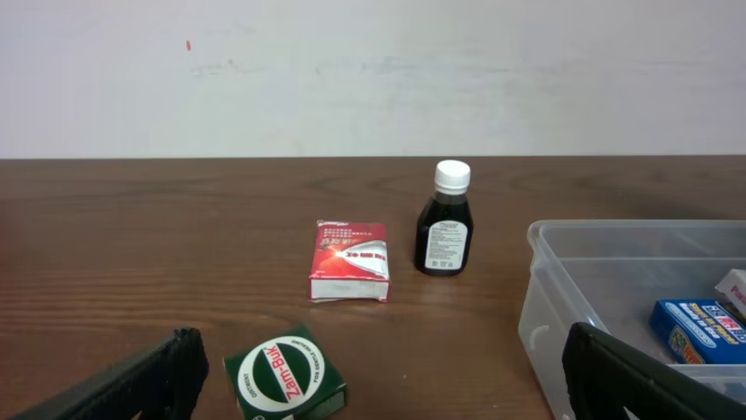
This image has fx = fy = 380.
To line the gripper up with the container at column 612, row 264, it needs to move 0.181 m right.
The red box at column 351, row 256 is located 0.248 m from the end effector's fingertips.
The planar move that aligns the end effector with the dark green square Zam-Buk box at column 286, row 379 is 0.057 m left and 0.131 m down.
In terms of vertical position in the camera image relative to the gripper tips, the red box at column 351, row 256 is further up.
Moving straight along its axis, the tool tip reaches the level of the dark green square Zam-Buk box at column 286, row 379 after 0.098 m.
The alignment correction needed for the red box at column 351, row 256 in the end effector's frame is 0.022 m left and 0.115 m down.
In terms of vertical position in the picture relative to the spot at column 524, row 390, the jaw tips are further up.
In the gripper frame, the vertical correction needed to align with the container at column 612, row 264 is 0.091 m down.
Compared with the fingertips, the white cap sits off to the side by 0.065 m right.
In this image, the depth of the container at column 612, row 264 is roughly 0.287 m.
